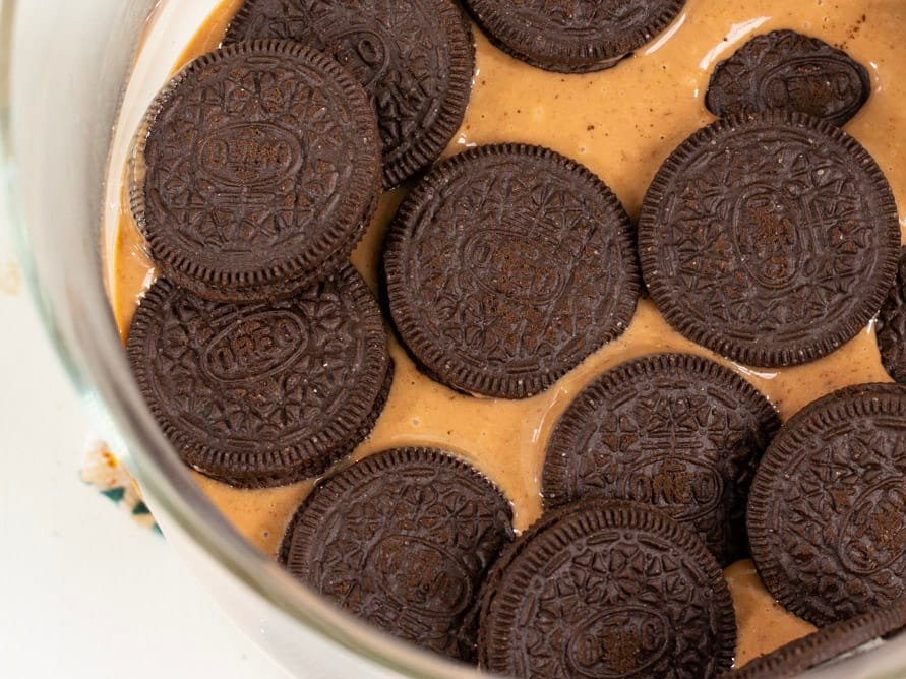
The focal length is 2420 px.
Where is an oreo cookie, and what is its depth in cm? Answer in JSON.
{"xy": [770, 237], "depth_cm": 42.2}
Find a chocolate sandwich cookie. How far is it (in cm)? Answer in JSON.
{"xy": [877, 505], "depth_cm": 41.4}
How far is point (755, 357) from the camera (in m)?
0.418
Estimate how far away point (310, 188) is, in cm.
40.6
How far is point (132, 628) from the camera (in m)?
0.459
